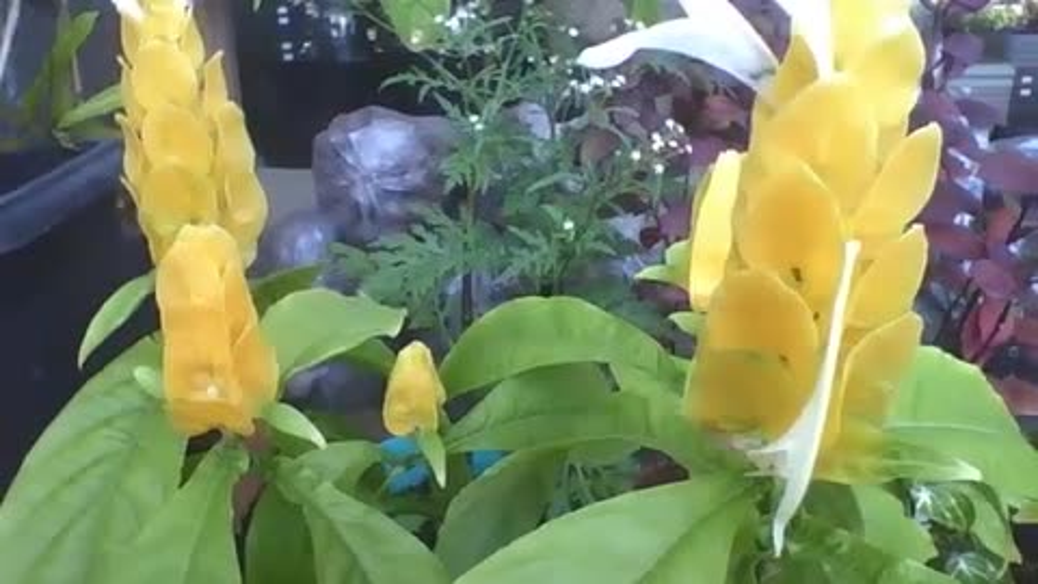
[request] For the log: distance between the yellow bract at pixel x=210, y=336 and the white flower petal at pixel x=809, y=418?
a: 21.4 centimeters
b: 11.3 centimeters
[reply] b
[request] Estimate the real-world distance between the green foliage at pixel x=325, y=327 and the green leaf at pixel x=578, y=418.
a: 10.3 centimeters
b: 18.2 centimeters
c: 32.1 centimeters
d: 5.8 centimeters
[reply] d
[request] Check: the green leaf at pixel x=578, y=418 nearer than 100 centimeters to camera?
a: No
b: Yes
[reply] b
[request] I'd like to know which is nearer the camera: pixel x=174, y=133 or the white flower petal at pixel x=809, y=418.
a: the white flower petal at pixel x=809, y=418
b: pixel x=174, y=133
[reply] a
